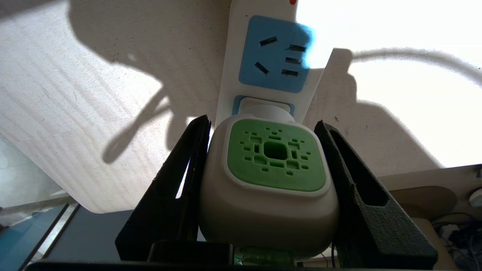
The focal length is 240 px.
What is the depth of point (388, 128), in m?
0.187
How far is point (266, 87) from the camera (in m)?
0.127
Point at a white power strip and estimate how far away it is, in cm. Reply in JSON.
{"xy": [235, 87], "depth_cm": 13.0}
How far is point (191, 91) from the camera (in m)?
0.168
